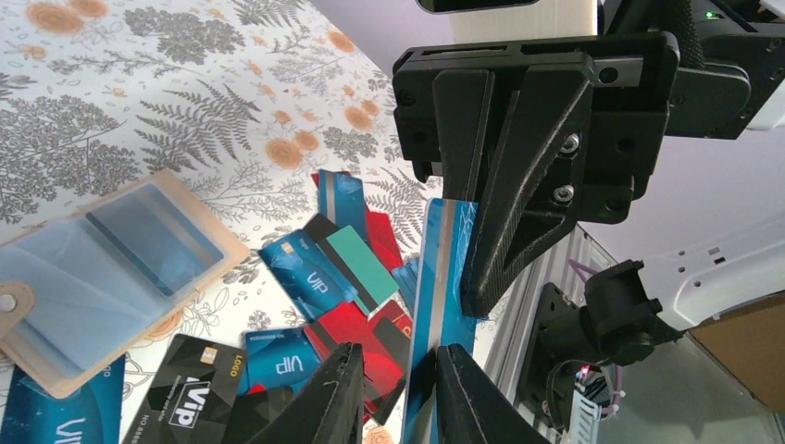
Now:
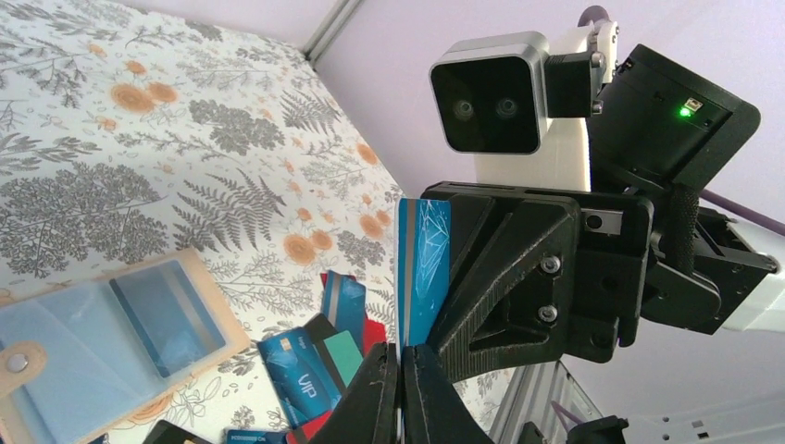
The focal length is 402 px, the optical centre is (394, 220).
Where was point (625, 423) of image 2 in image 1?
[640, 264]
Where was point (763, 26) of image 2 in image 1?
out of view
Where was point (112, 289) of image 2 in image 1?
[91, 222]
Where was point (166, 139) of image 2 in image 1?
[107, 59]
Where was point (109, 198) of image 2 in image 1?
[62, 132]
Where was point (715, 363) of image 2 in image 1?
[735, 196]
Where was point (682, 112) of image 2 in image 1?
out of view
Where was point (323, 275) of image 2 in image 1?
[314, 175]
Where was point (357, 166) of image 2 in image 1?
[332, 57]
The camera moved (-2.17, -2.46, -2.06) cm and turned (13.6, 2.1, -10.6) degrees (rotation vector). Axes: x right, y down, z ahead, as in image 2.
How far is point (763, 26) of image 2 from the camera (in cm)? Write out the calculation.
Match in image 1: out of view, so can't triangulate
Estimated depth ≈ 50.7 cm
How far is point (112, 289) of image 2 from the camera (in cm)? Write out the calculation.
Match in image 1: (91, 222)
Lens distortion: small
Without the rotation = (91, 222) rotated by (-13.6, -2.1, 10.6) degrees = (59, 260)
Parallax in x = 59 − 112 = -53 px
Pixels from centre = 59 − 394 = -335 px
Depth = (focal length × move right − pixels from centre × move ahead) / parallax = (402 × (-2.17) − (-335) × (-2.06)) / (-53) = (-872.34 − 690.1) / (-53) = -1562.44 / (-53) = 29.5 cm
